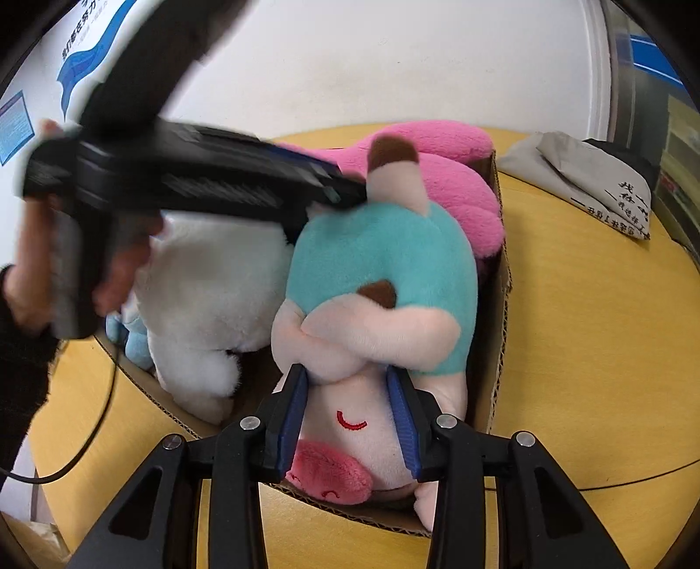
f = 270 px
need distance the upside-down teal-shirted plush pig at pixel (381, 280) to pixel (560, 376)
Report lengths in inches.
7.0in
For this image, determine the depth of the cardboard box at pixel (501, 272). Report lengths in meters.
0.144m
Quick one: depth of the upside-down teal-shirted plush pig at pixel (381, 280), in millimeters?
110mm
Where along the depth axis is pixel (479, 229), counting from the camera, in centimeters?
14.6cm
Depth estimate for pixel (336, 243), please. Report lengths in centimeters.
12.3cm
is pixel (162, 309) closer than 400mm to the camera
Yes
